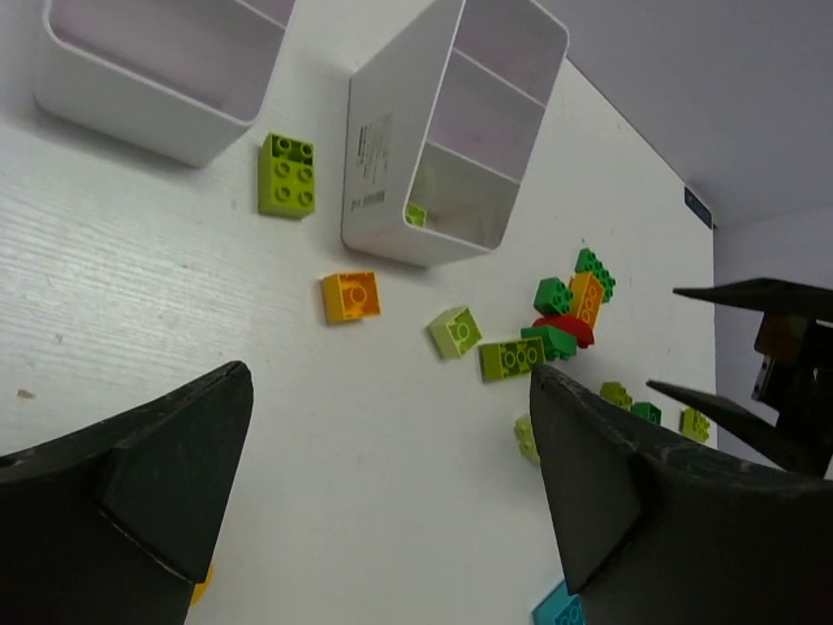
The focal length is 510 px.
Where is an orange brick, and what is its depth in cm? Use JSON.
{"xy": [588, 292], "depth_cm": 54.0}
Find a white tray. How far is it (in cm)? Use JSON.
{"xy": [186, 65], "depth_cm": 28.6}
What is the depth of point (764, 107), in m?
0.64
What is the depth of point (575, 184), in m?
0.59
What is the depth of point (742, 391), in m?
0.81
